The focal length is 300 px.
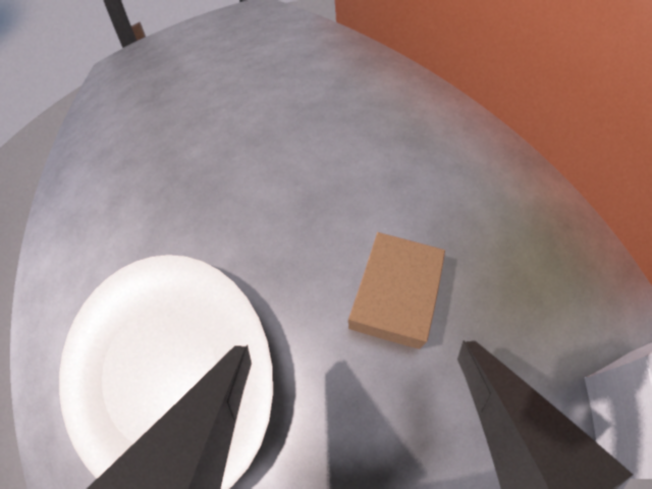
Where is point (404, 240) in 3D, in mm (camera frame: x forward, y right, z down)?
(194, 52, -2)

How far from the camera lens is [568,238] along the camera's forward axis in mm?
208

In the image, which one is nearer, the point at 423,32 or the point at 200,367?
the point at 200,367

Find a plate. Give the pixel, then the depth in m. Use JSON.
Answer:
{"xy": [158, 358], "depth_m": 0.178}

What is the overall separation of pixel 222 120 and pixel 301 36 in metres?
0.292

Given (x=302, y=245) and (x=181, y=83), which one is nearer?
(x=302, y=245)

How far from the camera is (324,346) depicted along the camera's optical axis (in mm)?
182

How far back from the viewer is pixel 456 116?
0.301 metres

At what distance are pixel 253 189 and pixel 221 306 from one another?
0.113 metres

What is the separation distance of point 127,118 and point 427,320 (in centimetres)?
48.4

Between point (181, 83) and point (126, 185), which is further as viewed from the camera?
point (181, 83)

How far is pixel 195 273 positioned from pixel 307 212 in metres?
0.099

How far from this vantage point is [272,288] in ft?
0.677

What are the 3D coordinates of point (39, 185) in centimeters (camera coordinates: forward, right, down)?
(31.8, -45.6, -9.3)

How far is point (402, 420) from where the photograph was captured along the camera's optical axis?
15.4 cm

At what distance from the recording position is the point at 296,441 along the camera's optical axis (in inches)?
5.96

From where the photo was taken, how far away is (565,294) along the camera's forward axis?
0.182m

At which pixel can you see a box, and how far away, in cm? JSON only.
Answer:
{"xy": [398, 291], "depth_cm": 17.5}

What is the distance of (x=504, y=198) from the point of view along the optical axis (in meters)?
0.235
